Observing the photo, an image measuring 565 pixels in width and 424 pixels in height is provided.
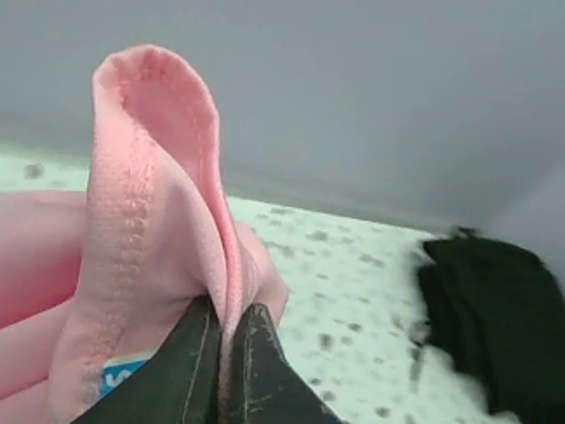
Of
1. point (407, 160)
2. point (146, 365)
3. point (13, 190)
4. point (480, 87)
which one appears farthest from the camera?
point (407, 160)

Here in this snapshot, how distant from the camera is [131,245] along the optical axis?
144mm

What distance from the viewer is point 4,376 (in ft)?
0.52

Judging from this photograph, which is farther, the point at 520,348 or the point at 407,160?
the point at 407,160

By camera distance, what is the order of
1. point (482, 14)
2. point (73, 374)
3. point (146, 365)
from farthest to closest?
point (482, 14) → point (73, 374) → point (146, 365)

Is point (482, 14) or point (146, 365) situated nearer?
point (146, 365)

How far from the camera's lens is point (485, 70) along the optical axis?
83.5 centimetres

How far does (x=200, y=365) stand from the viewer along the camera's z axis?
0.10 metres

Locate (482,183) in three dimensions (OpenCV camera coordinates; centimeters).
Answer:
(30.8, -4.5, 105.1)

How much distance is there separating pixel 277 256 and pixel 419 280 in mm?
234

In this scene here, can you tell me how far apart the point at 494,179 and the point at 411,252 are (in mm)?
186

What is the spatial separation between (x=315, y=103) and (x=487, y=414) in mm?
450

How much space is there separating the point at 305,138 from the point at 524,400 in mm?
430

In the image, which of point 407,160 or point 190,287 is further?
point 407,160

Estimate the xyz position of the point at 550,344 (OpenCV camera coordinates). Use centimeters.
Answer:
(36.3, 18.0, 92.8)

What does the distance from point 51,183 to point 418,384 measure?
0.49 m

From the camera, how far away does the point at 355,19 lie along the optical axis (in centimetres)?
70.7

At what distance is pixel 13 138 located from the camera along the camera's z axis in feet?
2.28

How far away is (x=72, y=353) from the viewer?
0.469ft

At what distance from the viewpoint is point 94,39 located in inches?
25.01

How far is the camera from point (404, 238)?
1.01m

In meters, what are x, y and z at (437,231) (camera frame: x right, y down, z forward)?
(0.246, 0.031, 1.088)

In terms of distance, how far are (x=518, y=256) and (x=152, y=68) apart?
0.95m
